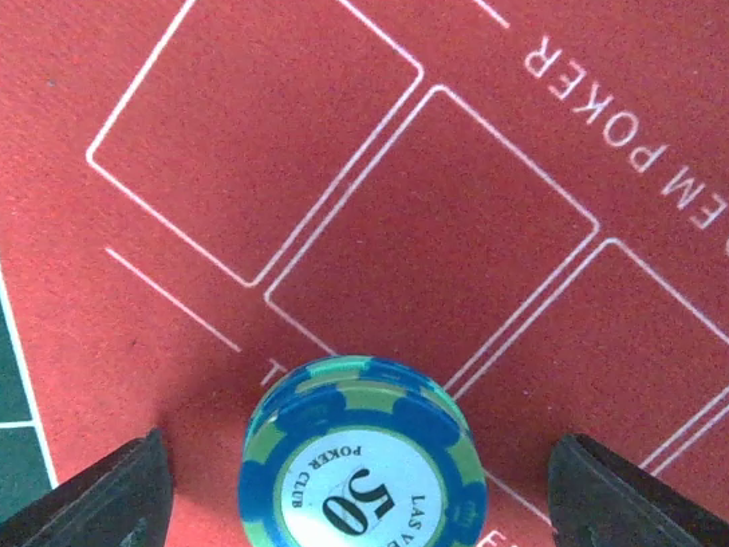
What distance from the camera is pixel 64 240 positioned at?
0.287 feet

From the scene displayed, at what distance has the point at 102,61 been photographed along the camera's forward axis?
8.1 centimetres

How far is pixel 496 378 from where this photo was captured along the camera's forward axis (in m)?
0.091

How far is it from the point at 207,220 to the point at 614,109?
6.7cm

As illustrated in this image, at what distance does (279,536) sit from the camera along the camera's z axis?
0.084 meters

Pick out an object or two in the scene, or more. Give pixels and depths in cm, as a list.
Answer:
- round mat (323, 160): 8.4 cm

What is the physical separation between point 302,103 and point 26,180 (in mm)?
48

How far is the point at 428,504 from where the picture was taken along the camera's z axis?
0.082 m

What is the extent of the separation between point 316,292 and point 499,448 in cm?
4.3

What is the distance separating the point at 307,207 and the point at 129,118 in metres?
0.032

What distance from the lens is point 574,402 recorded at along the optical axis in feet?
0.303

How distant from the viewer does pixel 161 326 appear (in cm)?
9.0

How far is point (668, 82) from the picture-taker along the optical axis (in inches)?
3.17

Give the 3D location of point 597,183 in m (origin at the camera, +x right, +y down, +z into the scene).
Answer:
(0.037, -0.014, 0.084)

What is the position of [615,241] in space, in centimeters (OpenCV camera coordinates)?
(4.1, -0.5, 8.6)
